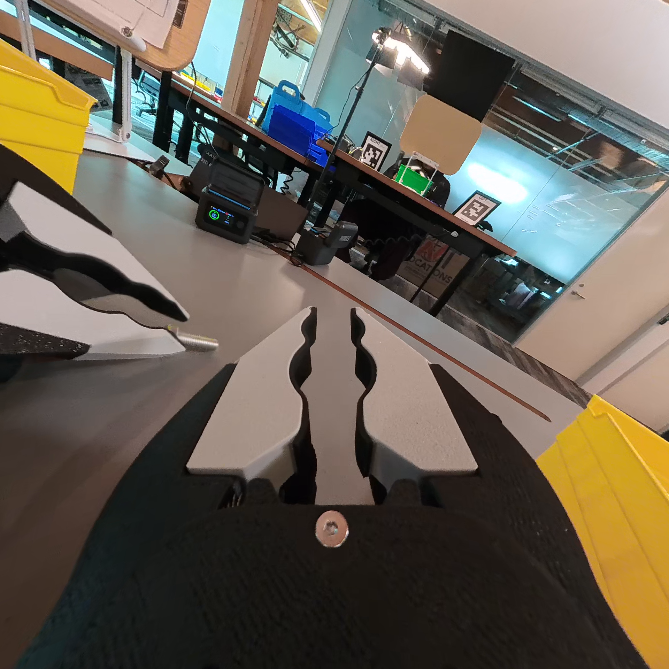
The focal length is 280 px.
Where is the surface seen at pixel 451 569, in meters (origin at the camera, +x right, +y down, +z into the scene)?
(0.019, 0.038, 0.045)

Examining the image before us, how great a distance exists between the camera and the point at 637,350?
3273 millimetres

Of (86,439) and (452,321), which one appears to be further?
(452,321)

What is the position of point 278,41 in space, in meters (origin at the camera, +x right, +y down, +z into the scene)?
(-0.919, -4.812, 4.612)

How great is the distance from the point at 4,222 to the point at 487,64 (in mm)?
1621

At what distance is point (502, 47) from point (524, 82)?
38.5 centimetres

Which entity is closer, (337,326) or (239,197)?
(337,326)

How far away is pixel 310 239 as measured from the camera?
0.477 m

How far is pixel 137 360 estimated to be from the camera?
0.605ft

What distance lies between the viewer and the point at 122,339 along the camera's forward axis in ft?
0.473

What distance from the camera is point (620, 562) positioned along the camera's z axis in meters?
0.147

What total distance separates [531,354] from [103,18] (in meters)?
4.470

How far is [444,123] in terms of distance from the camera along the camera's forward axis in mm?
1322

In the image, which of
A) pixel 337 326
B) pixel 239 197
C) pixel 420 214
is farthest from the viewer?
pixel 420 214

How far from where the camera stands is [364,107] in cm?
323.0

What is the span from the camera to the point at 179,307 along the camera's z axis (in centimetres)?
18.8

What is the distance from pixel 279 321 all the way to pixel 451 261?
3763 mm

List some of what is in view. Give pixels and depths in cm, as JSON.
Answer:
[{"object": "lit screen", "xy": [226, 217], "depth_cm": 39.5}]
